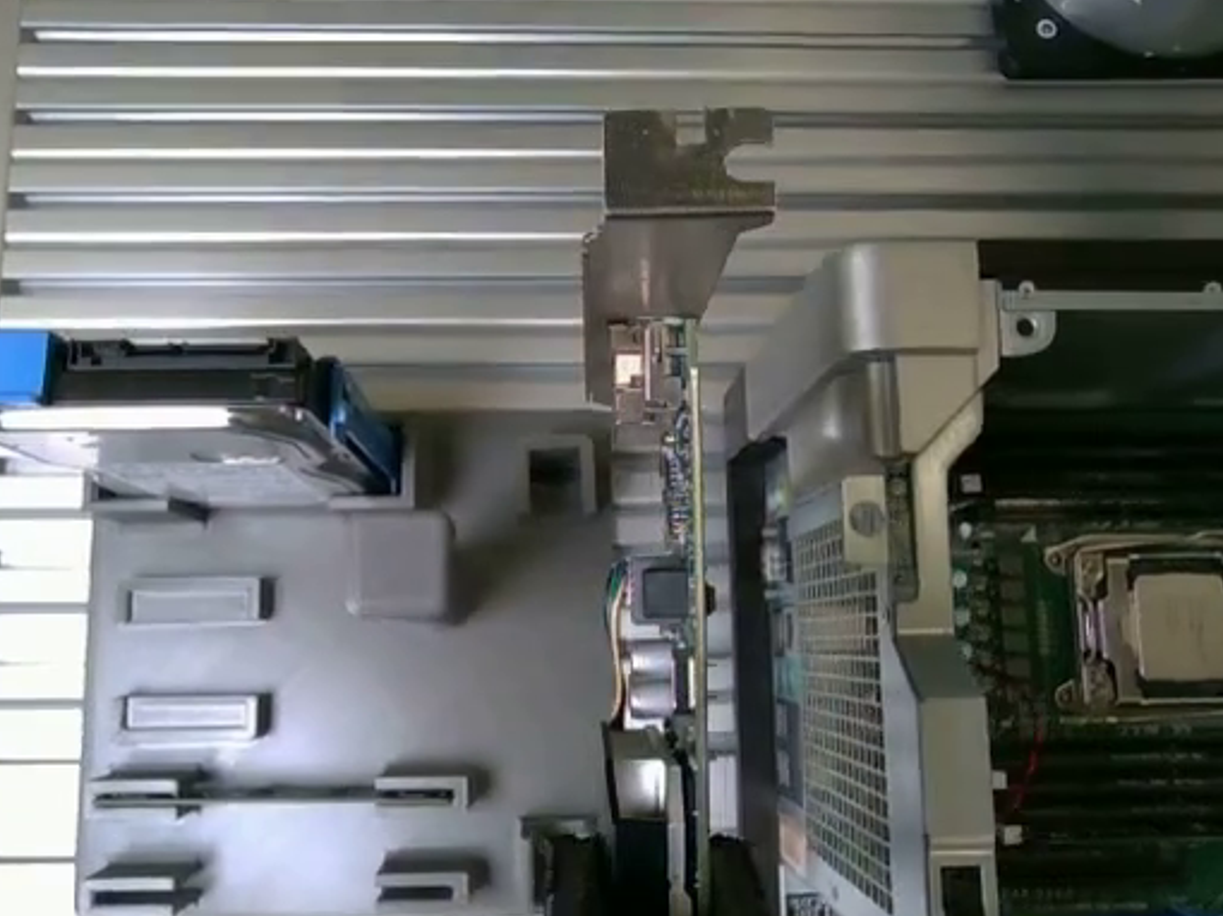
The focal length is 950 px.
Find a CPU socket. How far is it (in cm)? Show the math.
Position in the image: (1173, 610)
Opposite edges: (1162, 535), (1175, 712)
Size in pixels = sqrt((1175 - 1162)^2 + (712 - 535)^2) = 177 px
True size ≈ 7.2 cm
Distance from the camera = focal length * true size / size in pixels = 950 * 7.2 / 177 = 38.6 cm
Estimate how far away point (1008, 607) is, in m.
0.379
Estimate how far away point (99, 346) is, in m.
0.254
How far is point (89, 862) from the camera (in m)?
0.376
